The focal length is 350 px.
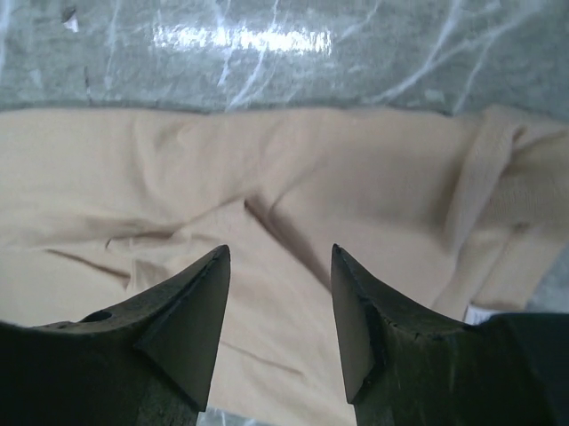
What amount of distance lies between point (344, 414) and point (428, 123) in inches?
8.46

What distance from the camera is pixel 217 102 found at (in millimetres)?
194

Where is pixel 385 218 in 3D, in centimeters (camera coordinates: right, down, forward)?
(5.2, 0.4, 19.2)

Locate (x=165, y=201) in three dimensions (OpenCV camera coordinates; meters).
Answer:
(-0.079, -0.006, 0.218)

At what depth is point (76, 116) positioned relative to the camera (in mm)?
216

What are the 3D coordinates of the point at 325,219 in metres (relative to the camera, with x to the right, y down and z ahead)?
(0.020, 0.005, 0.202)

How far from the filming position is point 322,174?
0.192 meters

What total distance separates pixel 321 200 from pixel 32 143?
0.660ft

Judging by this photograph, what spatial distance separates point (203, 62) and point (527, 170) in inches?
6.76

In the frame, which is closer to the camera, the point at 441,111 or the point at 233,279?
the point at 441,111

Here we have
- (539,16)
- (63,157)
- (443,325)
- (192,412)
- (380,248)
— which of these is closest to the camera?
(443,325)

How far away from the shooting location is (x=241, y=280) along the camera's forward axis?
0.231 metres

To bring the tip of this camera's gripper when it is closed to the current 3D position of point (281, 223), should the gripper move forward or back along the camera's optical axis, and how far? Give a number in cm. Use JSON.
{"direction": "forward", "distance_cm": 6.0}

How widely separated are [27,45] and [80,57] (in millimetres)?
38

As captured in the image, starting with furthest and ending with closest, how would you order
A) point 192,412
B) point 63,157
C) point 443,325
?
point 63,157 → point 192,412 → point 443,325

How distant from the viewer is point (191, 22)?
7.10 inches

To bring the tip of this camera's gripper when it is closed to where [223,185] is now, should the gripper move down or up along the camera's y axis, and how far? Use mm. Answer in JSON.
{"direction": "up", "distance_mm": 34}

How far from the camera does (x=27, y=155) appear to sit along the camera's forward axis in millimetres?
242

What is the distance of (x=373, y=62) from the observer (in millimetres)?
165

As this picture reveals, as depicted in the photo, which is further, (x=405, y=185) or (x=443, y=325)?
(x=405, y=185)

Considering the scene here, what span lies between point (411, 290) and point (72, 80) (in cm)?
24.1

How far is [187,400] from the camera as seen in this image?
9.0 centimetres

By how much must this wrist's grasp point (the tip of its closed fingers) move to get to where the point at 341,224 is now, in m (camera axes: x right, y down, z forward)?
(0.034, -0.011, 0.051)

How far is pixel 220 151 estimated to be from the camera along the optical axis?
0.643ft

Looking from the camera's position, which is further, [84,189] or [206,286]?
[84,189]

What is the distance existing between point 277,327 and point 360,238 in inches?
3.61

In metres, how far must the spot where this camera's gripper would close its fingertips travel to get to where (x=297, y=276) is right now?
0.077
